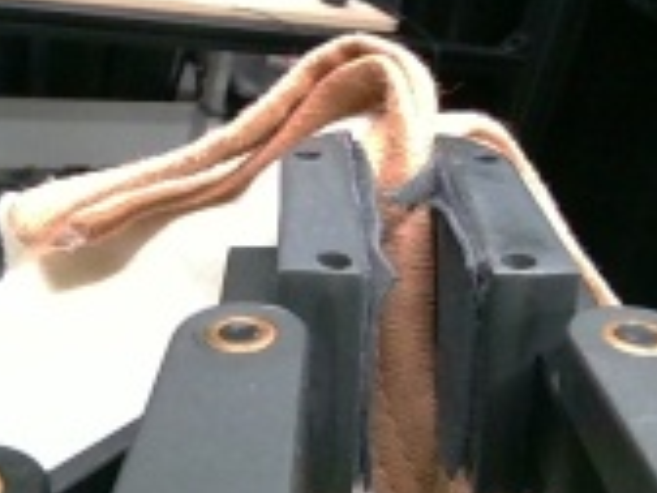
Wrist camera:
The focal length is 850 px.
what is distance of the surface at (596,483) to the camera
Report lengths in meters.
0.074
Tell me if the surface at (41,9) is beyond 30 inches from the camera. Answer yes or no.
Yes
